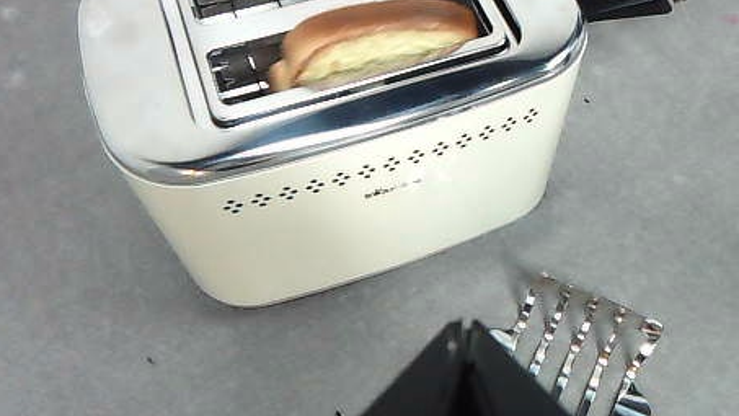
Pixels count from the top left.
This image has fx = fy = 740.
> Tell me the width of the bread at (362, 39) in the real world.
3.7 cm
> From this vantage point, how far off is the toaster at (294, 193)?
Estimated at 36.0 cm.
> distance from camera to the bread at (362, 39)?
34.5 cm from the camera.
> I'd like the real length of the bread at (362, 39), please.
Around 10.0 cm long.
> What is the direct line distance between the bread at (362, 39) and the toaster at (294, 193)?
Roughly 8.1 cm.
